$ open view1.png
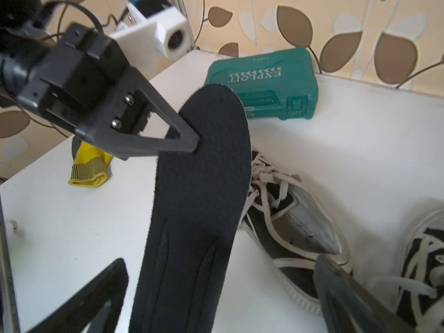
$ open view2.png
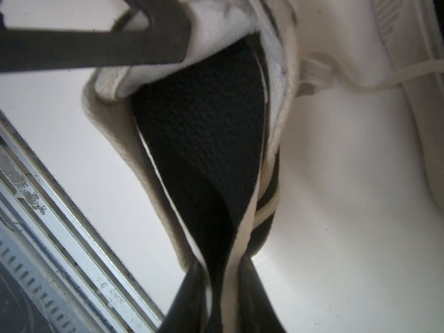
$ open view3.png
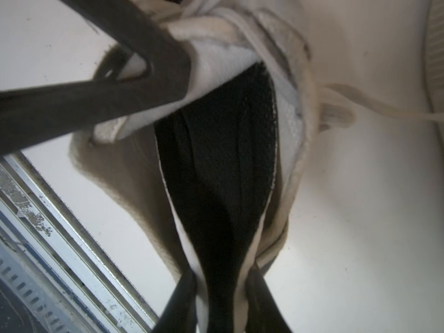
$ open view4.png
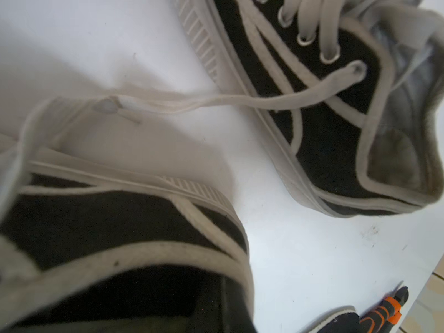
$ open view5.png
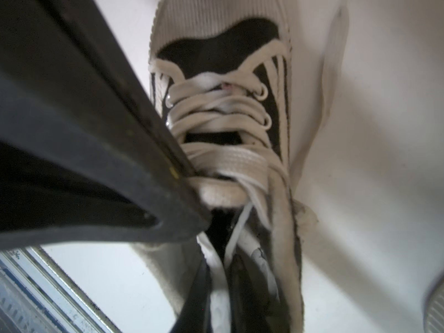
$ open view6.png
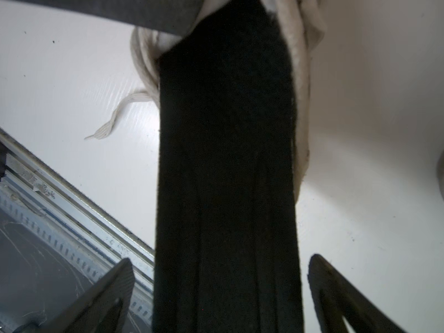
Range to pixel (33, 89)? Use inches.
8.0 inches.
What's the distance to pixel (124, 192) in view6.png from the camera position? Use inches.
8.8 inches.
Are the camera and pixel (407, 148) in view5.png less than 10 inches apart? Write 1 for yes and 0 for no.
1
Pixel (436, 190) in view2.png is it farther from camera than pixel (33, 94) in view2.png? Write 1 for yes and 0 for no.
0
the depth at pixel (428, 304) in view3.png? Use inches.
7.1 inches.
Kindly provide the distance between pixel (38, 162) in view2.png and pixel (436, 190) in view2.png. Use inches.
14.5 inches.
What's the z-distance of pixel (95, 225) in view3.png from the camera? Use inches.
7.2 inches.
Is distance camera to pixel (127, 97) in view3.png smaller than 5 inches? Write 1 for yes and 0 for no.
1
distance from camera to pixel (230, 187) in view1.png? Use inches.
5.8 inches.
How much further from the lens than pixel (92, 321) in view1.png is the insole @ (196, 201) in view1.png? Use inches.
2.8 inches.
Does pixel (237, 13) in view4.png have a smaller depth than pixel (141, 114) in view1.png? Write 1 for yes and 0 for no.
1
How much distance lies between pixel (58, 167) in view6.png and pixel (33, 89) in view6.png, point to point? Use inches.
3.5 inches.
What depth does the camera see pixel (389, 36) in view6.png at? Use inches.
5.2 inches.
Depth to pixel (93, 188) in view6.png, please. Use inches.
9.2 inches.
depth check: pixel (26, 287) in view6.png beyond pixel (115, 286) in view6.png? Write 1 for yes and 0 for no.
1
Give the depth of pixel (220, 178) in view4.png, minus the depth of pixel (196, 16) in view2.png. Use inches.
3.3 inches.
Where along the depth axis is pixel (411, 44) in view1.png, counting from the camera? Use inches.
14.1 inches.
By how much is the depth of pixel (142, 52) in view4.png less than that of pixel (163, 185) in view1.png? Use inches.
1.7 inches.
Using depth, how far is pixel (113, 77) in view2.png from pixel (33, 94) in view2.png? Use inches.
7.1 inches.
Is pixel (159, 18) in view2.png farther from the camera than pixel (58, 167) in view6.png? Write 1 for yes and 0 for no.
0
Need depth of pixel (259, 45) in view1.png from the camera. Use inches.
21.9 inches.
